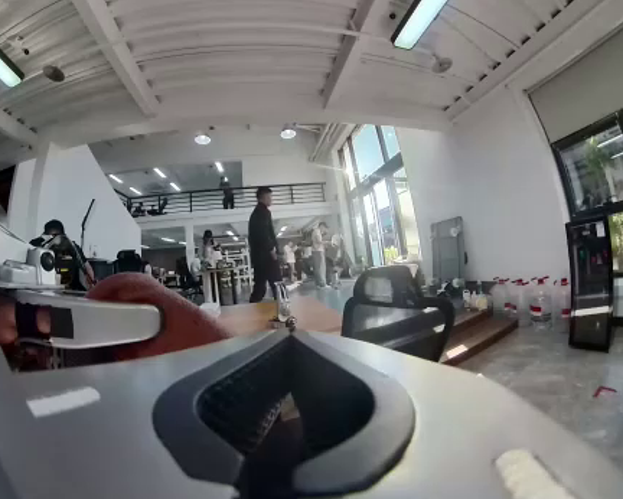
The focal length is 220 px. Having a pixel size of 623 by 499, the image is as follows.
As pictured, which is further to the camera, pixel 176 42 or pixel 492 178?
pixel 492 178

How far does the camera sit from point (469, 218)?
2768 millimetres

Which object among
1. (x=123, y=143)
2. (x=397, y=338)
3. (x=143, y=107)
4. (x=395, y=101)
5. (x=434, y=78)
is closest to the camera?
(x=397, y=338)

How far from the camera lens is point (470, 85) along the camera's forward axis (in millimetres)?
2042

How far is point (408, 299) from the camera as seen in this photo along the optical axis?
2.634 feet

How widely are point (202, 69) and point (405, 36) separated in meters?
1.81

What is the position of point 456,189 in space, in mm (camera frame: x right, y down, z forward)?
(2226, -855, 2913)

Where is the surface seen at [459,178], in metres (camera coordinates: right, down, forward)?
(2.235, -1.008, 2.815)

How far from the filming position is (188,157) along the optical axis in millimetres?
5845

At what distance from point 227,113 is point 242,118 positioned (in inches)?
8.07

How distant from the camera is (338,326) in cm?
117.8

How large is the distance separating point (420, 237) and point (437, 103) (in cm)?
230.6

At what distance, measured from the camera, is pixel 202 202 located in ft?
20.83

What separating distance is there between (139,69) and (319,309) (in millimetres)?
2608

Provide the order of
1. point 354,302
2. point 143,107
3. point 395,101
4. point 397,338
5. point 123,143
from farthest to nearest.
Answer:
1. point 123,143
2. point 395,101
3. point 143,107
4. point 354,302
5. point 397,338

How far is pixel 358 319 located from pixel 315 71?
7.475ft

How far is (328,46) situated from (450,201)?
9.140ft

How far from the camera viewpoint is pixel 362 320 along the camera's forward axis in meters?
0.96

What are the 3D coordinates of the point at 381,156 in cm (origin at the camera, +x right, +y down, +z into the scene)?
(184.3, -237.0, 517.8)

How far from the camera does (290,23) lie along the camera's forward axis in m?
1.08

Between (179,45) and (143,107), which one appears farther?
(143,107)

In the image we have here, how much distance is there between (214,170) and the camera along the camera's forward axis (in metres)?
6.35

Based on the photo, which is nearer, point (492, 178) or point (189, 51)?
point (189, 51)
